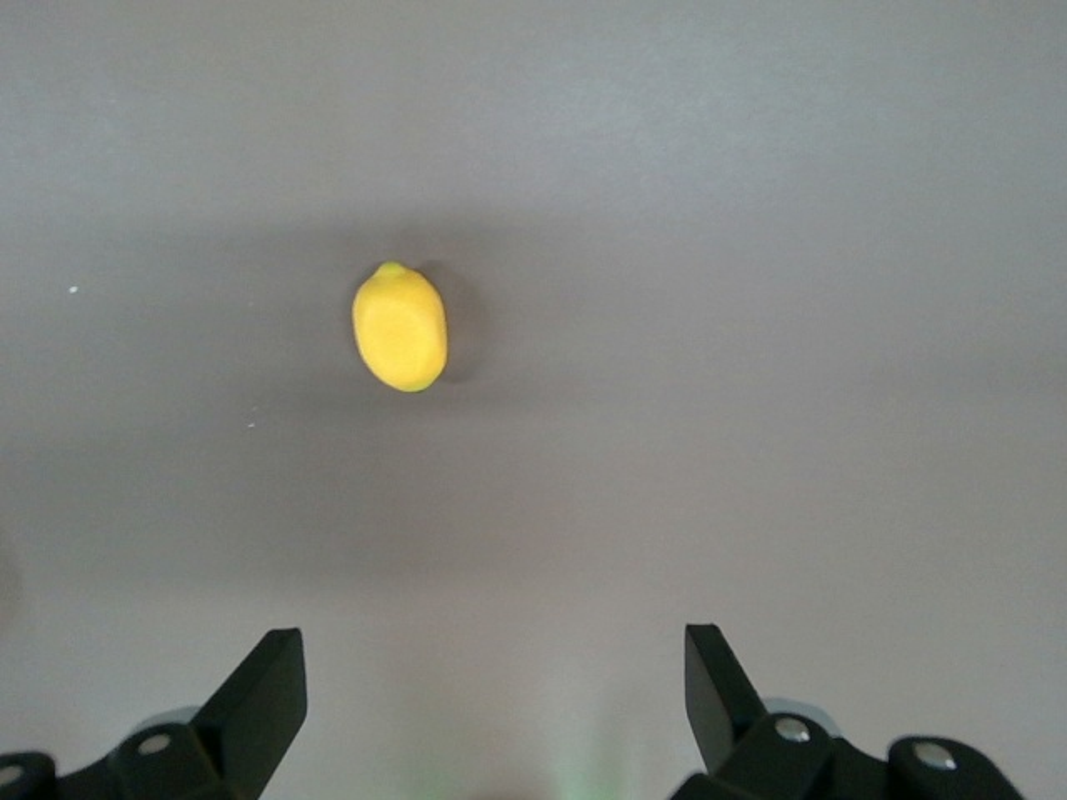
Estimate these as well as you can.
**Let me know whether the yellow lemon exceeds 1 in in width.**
Yes.

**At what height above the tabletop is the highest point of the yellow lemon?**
About 1.9 in.

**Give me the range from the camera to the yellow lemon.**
About 17.1 in.

